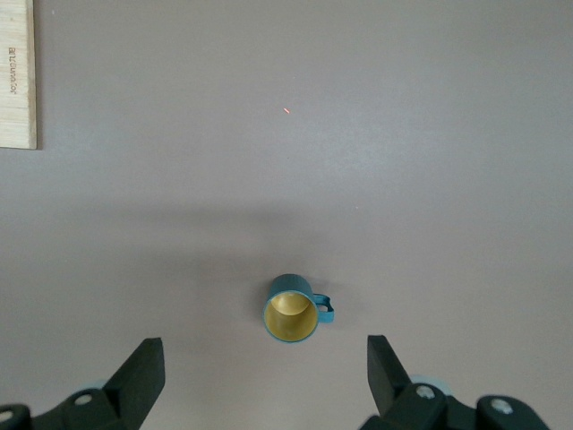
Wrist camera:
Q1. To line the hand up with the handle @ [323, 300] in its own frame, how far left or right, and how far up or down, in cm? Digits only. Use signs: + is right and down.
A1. +7.1, +12.3

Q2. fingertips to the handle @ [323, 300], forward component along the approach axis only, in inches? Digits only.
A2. 15.3

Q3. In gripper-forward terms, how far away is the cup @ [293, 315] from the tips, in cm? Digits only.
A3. 40.5

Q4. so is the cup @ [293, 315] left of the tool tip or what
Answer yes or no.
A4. no

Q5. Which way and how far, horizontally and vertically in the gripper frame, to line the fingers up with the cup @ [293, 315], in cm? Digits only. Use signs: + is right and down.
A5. +2.2, +15.6

